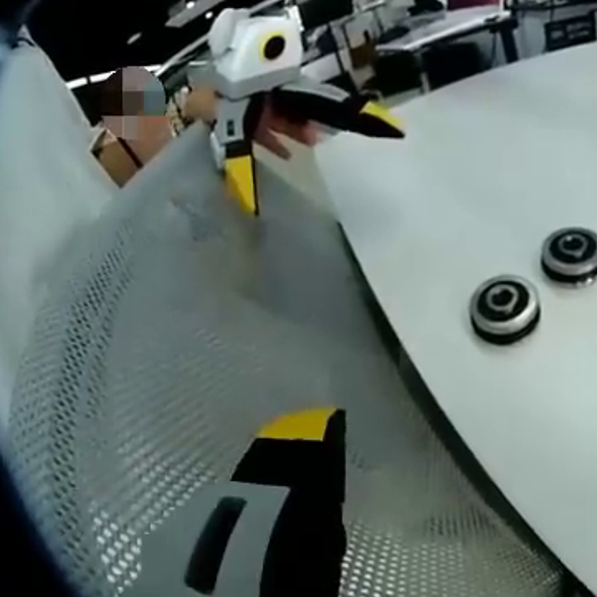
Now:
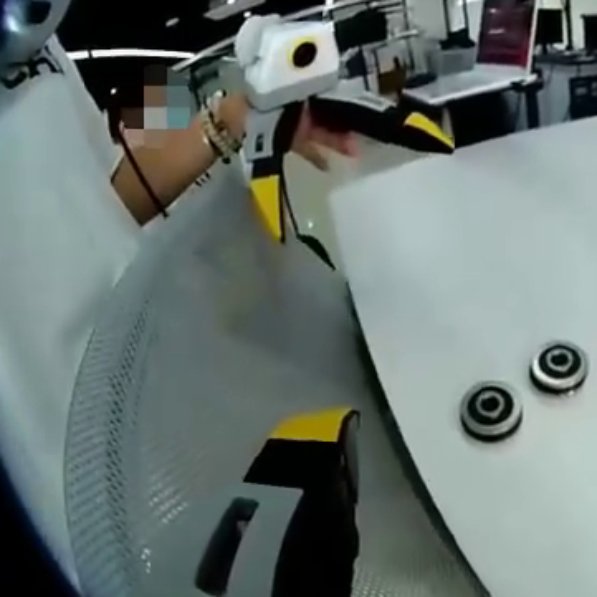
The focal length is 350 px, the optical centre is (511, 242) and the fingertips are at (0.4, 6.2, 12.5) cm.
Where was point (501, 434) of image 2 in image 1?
[517, 332]
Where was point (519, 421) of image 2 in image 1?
[535, 314]
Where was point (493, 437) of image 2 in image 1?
[508, 337]
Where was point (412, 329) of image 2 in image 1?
[410, 246]
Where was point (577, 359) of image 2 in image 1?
[593, 243]
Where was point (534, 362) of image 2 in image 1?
[546, 251]
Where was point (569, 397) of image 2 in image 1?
[587, 286]
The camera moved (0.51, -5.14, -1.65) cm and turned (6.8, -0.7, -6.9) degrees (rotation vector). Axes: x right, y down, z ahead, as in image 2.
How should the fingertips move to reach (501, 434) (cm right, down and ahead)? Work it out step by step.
Match in image 1: (517, 332)
Lens distortion: too large to triangulate
Depth ≈ 20.4 cm
Right of the camera ≈ -0.6 cm
Down from the camera ≈ 12.5 cm
Offset = (right, down, depth) - fingertips = (-0.6, 12.5, 20.4) - (0.4, 6.2, 12.5) = (-1.0, 6.3, 7.9) cm
Would closing now pinch that exact spot? no
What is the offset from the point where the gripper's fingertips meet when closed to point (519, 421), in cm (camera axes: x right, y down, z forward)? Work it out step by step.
Match in image 1: (535, 314)
Lens distortion: too large to triangulate
Depth ≈ 21.5 cm
Right of the camera ≈ 0.6 cm
Down from the camera ≈ 12.1 cm
Offset = (right, down, depth) - fingertips = (0.6, 12.1, 21.5) - (0.4, 6.2, 12.5) = (0.2, 5.9, 9.0) cm
Would closing now pinch that exact spot? no
